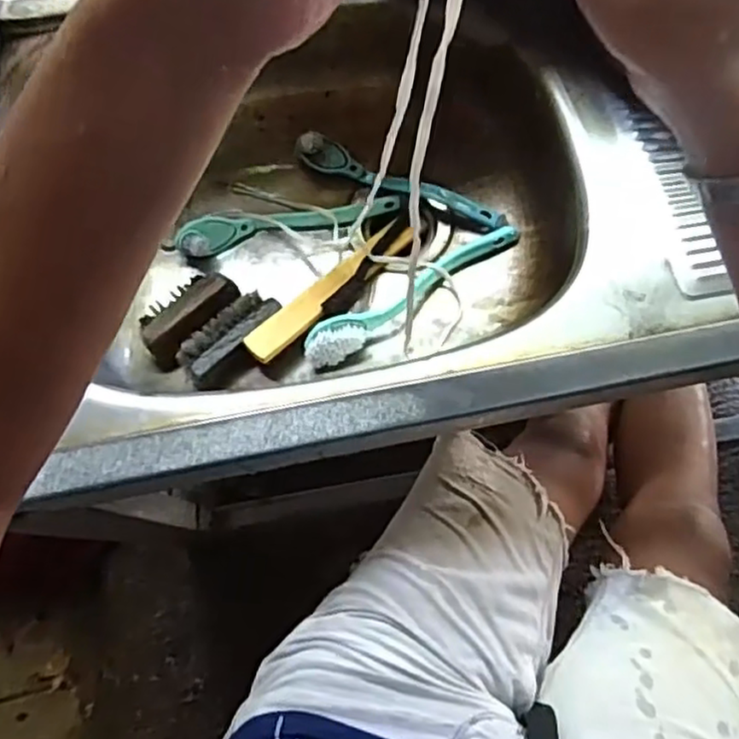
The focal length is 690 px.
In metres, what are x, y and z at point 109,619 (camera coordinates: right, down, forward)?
(-0.383, 0.355, 1.156)

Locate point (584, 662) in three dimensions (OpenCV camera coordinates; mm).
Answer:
(177, 228, 589)

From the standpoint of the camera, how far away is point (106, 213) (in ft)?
0.817

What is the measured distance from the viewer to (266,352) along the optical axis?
63.5cm

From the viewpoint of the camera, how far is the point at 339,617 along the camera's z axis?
1.896ft

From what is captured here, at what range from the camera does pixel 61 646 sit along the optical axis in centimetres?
118.6

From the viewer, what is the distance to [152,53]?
0.205 m

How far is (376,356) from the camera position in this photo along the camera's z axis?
2.198 feet

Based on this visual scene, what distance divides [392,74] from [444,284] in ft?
0.791

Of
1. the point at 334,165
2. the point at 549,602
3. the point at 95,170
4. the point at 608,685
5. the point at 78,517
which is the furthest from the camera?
the point at 78,517

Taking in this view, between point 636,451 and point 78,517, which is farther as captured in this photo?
point 78,517

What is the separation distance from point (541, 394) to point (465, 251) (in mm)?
218

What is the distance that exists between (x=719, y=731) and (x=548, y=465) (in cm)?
27.3

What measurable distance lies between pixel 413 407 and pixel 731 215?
302 millimetres

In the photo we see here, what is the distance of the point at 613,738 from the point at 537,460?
27.6cm

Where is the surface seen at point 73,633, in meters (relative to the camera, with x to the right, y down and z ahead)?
(-0.442, 0.381, 1.179)

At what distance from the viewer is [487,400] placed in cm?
51.6

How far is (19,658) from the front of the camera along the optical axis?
1.195 m

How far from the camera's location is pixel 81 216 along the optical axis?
24.6 cm

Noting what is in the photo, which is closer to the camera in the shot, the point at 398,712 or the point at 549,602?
the point at 398,712

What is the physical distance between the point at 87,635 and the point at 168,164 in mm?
1089

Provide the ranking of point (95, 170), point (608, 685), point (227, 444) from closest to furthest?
point (95, 170), point (227, 444), point (608, 685)
